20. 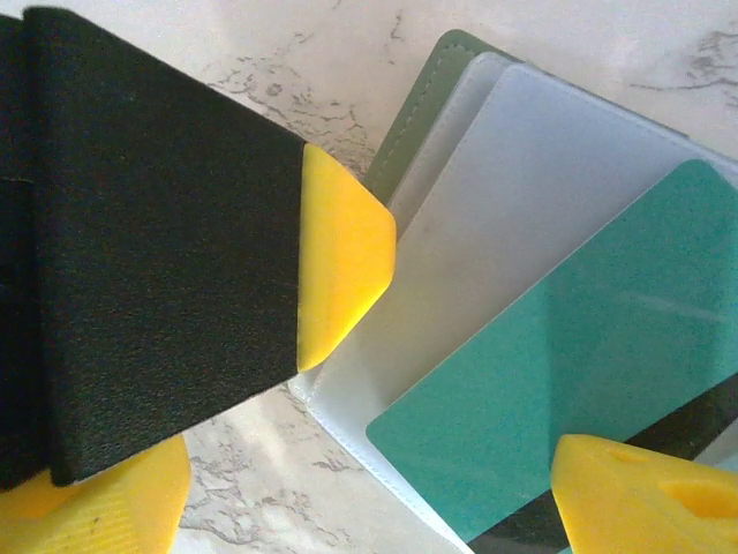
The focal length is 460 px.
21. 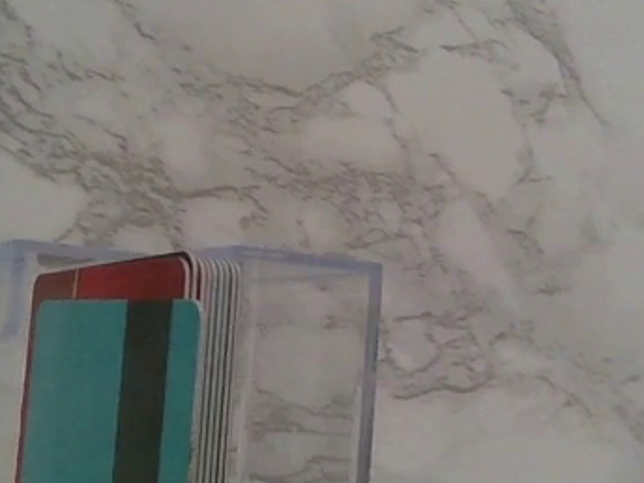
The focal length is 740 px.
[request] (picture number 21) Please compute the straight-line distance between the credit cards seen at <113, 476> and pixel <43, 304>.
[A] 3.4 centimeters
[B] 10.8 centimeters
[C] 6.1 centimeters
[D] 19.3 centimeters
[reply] A
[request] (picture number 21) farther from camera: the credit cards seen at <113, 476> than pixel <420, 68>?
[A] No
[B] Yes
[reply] A
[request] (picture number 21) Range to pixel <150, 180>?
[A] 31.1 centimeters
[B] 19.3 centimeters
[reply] B
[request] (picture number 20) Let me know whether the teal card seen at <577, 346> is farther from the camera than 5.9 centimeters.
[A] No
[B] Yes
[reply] B
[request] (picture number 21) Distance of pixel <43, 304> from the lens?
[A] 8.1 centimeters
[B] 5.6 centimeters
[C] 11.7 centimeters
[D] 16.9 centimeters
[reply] C
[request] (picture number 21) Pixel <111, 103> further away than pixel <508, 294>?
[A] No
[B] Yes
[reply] A
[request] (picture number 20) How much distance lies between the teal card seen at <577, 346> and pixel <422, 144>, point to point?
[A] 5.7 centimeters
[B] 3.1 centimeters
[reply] A
